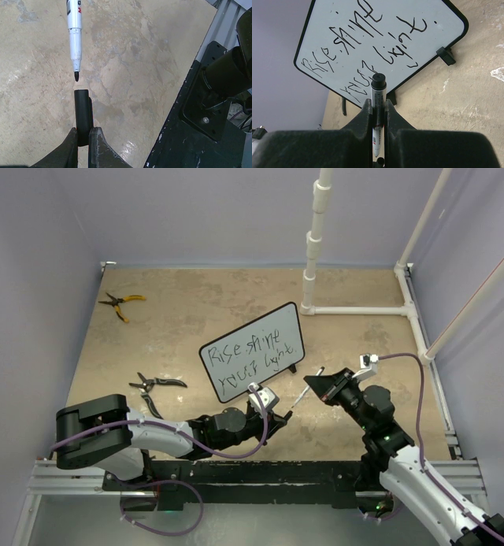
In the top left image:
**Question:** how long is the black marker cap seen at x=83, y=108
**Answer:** 0.04 meters

